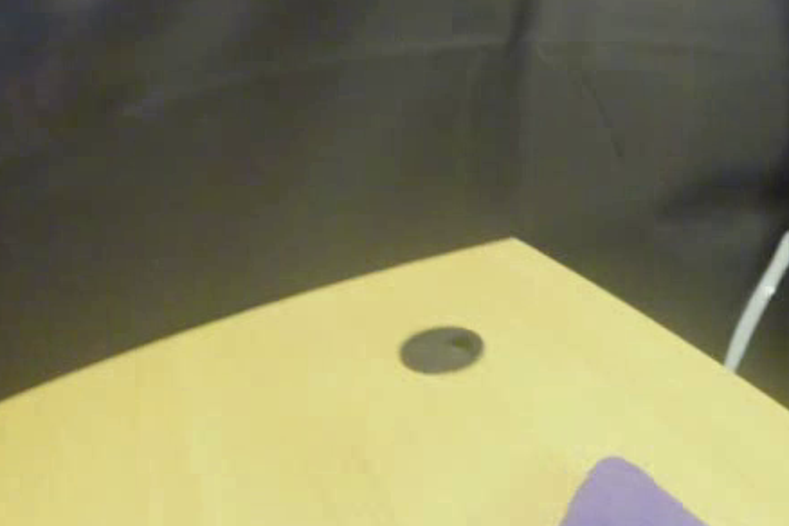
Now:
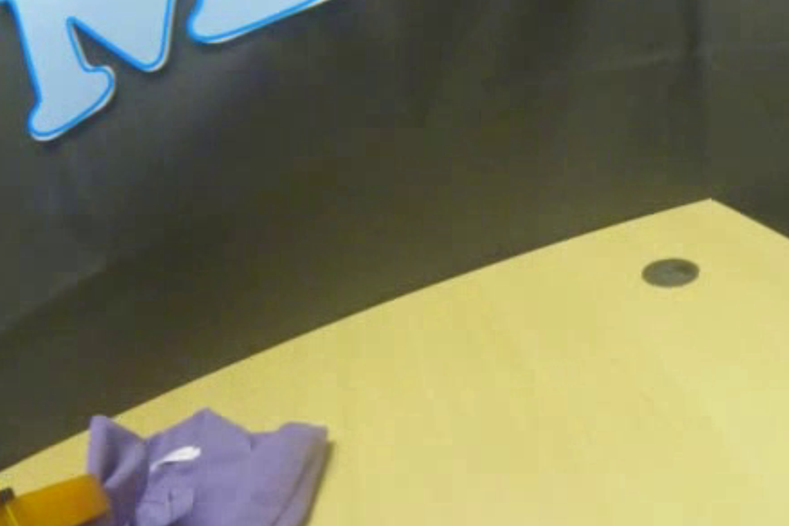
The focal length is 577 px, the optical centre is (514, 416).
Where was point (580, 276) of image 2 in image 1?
[312, 352]
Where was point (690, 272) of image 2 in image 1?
[471, 349]
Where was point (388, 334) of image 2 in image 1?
[51, 430]
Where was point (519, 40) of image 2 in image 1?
[270, 4]
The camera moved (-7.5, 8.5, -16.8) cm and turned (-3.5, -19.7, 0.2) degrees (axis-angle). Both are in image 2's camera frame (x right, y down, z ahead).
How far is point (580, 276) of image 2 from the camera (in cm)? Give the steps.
Same point in image 1: (312, 352)
Lens distortion: too large to triangulate
Estimated depth ≈ 56.0 cm
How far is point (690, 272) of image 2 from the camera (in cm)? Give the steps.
Same point in image 1: (471, 349)
Lens distortion: too large to triangulate
Estimated depth ≈ 51.3 cm
